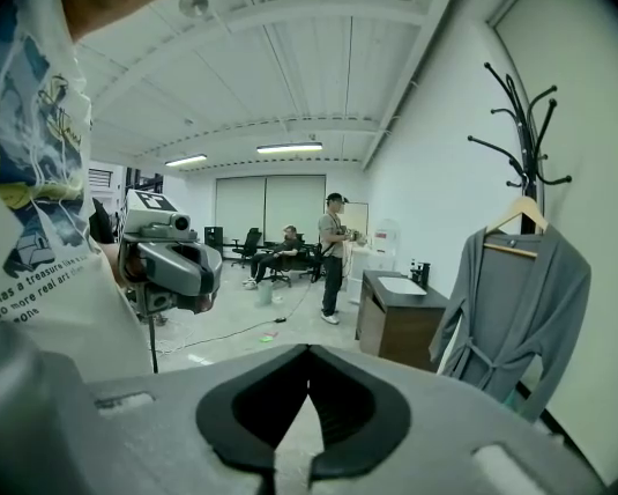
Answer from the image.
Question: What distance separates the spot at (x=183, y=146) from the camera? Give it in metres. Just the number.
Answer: 2.945

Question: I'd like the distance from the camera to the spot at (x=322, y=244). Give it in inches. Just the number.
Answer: 77.7

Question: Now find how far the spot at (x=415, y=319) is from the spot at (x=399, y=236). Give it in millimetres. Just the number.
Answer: 1361

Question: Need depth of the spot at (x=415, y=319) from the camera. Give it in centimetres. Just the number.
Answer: 85.5

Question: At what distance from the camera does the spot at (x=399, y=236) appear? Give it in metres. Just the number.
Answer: 1.997

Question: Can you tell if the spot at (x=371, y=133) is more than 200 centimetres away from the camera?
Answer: yes

